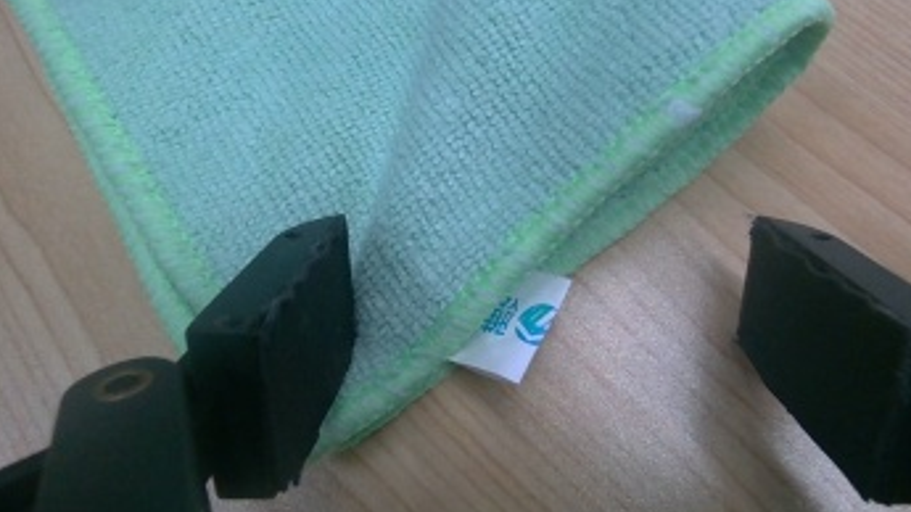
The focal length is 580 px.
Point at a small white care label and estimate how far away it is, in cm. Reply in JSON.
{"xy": [500, 349], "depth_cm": 9.3}
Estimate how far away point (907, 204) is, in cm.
11.3
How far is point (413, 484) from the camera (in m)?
0.097
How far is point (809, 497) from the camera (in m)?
0.093
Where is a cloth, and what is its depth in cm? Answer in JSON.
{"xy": [458, 72], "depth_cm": 10.3}
